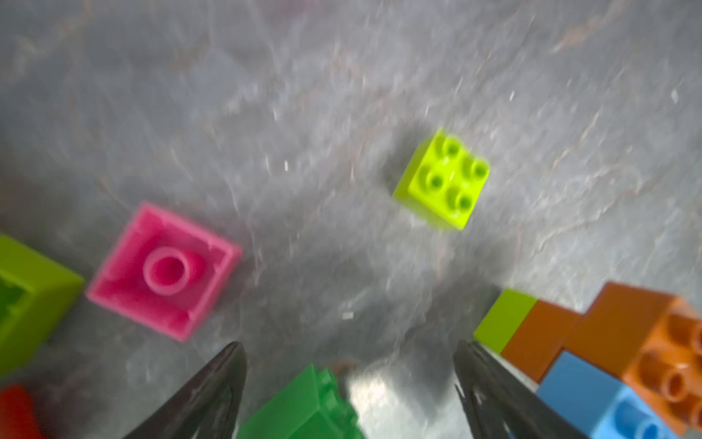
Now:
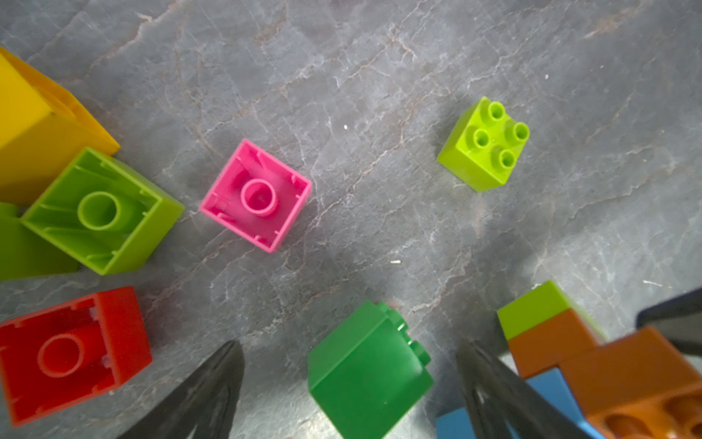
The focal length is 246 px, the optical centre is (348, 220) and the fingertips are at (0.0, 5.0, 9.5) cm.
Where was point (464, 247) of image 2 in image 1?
[424, 292]
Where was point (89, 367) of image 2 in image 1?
out of view
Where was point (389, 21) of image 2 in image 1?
[335, 41]
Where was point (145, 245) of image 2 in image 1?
[29, 337]
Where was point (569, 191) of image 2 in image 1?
[536, 221]
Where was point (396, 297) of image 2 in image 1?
[350, 354]
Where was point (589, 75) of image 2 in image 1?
[556, 92]
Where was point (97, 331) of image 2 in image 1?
out of view
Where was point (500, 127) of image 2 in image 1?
[457, 165]
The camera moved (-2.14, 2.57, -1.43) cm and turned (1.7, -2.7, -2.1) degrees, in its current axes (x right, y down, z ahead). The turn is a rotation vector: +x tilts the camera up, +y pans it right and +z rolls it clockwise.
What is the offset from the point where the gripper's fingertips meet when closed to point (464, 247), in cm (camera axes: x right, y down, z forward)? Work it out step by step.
Match in image 1: (424, 292)
Lens distortion: small
Without the rotation = (424, 292) rotated by (-1.7, 2.7, 2.1) degrees = (435, 304)
Parallax in y = 304 - 247 = 57 px
Pixels from centre = 304 - 220 = 84 px
Depth = (focal length * move down - pixels from centre * move ahead) / parallax = (246 * 2.57 - 84 * (-1.43)) / 57 = (632.22 - (-120.12)) / 57 = 752.34 / 57 = 13.2 cm
Right of the camera = (x - centre x) * depth / focal length = (464 - 348) * 13.2 / 246 = 6.2 cm
Down from the camera = (y - centre y) * depth / focal length = (247 - 220) * 13.2 / 246 = 1.4 cm
From the fingertips = (right, down, depth) - fingertips = (6.2, 1.4, 13.2) - (0.0, 5.0, 9.5) = (6.2, -3.6, 3.7) cm
Would closing now pinch that exact spot? no
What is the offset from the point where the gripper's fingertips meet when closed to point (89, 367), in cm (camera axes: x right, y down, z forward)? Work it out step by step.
Match in image 1: out of view, so can't triangulate
Estimated depth ≈ 9.2 cm
Right of the camera ≈ -9.8 cm
Down from the camera ≈ 5.1 cm
From the fingertips = (right, down, depth) - fingertips = (-9.8, 5.1, 9.2) - (0.0, 5.0, 9.5) = (-9.8, 0.1, -0.3) cm
Would closing now pinch that exact spot? no
